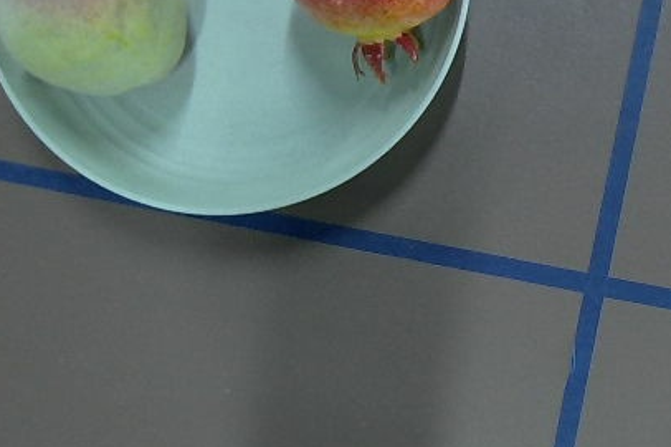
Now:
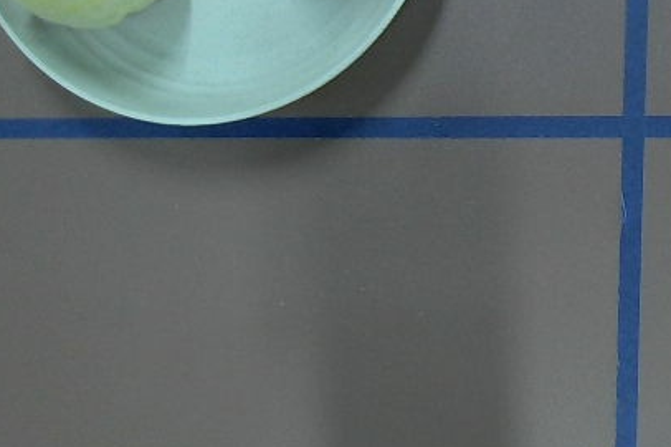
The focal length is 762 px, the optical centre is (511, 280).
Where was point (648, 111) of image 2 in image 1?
[611, 273]
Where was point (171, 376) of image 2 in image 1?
[99, 443]
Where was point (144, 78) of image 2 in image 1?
[130, 148]
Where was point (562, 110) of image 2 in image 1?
[532, 256]
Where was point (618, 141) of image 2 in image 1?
[579, 295]
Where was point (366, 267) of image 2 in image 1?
[317, 369]
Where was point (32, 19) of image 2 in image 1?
[31, 77]
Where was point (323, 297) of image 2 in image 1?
[269, 391]
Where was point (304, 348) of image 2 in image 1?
[241, 438]
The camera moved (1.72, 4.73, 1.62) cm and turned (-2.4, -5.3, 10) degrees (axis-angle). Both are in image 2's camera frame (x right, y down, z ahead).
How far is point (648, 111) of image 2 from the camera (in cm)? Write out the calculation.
Same point in image 1: (611, 273)
Lens distortion: small
With the camera's turn undone = (611, 273) rotated by (2.4, 5.3, -10) degrees = (678, 217)
Disparity in y = 217 − 111 = 106 px
Pixels from centre = 217 − 280 = -63 px
Depth = (focal length × move down − pixels from centre × move ahead) / disparity = (762 × 4.73 − (-63) × 1.62) / 106 = (3604.26 − (-102.06)) / 106 = 3706.32 / 106 = 35.0 cm
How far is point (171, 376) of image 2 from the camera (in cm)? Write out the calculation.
Same point in image 1: (99, 443)
Lens distortion: small
With the camera's turn undone = (99, 443) rotated by (2.4, 5.3, -10) degrees = (219, 463)
Disparity in y = 463 − 376 = 87 px
Pixels from centre = 463 − 280 = 183 px
Depth = (focal length × move down − pixels from centre × move ahead) / disparity = (762 × 4.73 − 183 × 1.62) / 87 = (3604.26 − 296.46) / 87 = 3307.8 / 87 = 38.0 cm
